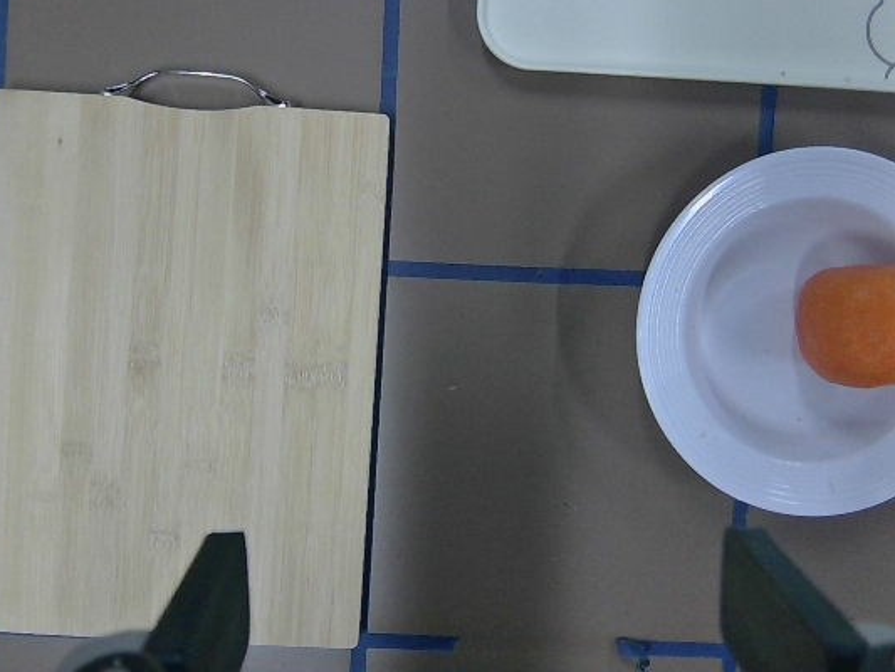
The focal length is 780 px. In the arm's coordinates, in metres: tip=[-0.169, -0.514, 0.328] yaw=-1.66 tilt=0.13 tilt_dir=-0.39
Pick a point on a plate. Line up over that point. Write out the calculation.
Plate: at (795, 444)
Going straight down, the gripper lands at: (422, 369)
Offset right in the image: about 0.229 m
Offset up in the image: about -0.051 m
Image right, in the arm's axes = (cos(yaw), sin(yaw)) = (cos(-1.66), sin(-1.66)) = (-0.089, -0.996)
Image up, in the arm's axes = (-sin(yaw), cos(yaw)) = (0.996, -0.089)
Move = offset right * image right + offset up * image up = 0.229 * (-0.089, -0.996) + (-0.051) * (0.996, -0.089) = (-0.071, -0.224) m
Target = tip + move = (-0.169, -0.514) + (-0.071, -0.224) = (-0.240, -0.738) m
Length of the move = sqrt((-0.071)^2 + (-0.224)^2) = 0.235 m
Lined up already (within 0.02 m)? 0.235 >= 0.02, so no
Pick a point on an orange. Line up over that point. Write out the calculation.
Orange: at (867, 318)
Going straight down, the gripper lands at: (422, 369)
Offset right in the image: about 0.244 m
Offset up in the image: about 0.030 m
Image right, in the arm's axes = (cos(yaw), sin(yaw)) = (cos(-1.66), sin(-1.66)) = (-0.089, -0.996)
Image up, in the arm's axes = (-sin(yaw), cos(yaw)) = (0.996, -0.089)
Move = offset right * image right + offset up * image up = 0.244 * (-0.089, -0.996) + 0.030 * (0.996, -0.089) = (0.008, -0.246) m
Target = tip + move = (-0.169, -0.514) + (0.008, -0.246) = (-0.161, -0.760) m
Length of the move = sqrt(0.008^2 + (-0.246)^2) = 0.246 m
Lined up already (within 0.02 m)? 0.246 >= 0.02, so no
